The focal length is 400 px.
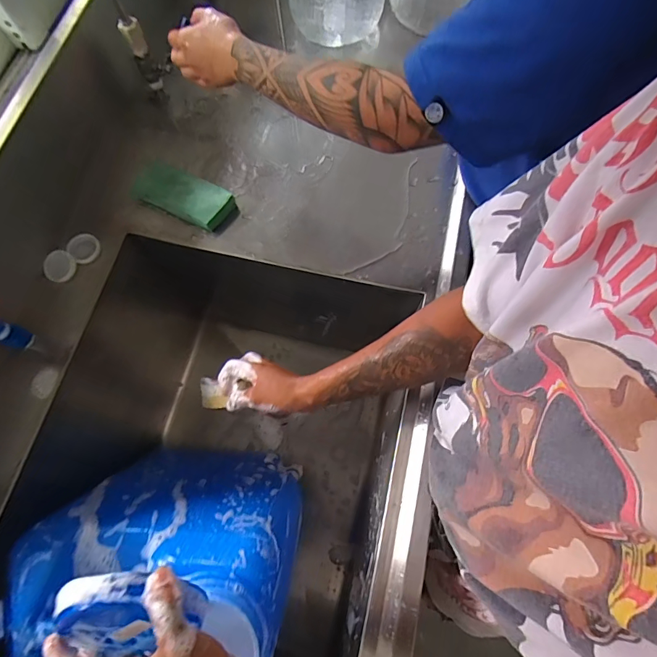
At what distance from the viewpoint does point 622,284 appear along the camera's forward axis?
195 mm

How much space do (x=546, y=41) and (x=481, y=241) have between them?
0.160m

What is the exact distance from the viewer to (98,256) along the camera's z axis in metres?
0.618

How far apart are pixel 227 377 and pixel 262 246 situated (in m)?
0.205

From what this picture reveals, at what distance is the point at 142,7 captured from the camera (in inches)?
32.40

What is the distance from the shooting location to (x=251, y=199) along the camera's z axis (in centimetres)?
64.3

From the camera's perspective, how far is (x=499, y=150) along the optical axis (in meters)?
0.402

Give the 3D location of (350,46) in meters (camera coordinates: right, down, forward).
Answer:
(0.039, -0.506, 0.727)

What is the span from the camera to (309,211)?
63.8 cm

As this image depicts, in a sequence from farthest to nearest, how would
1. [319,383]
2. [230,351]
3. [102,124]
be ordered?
[230,351], [102,124], [319,383]

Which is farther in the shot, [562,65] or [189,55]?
[189,55]

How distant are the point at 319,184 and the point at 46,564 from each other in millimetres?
616

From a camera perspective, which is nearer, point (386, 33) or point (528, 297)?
point (528, 297)

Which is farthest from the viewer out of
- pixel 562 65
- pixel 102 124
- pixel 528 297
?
pixel 102 124

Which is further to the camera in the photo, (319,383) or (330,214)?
(330,214)

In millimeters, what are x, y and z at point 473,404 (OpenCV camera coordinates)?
(125, 66, 348)

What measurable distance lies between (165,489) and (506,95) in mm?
630

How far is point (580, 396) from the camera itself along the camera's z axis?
0.213 metres

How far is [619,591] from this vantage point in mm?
191

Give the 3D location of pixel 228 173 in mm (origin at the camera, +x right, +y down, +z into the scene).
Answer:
(-160, -249, 650)

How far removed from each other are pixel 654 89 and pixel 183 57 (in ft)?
1.850

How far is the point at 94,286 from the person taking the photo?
2.029ft

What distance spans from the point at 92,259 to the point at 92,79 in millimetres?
280
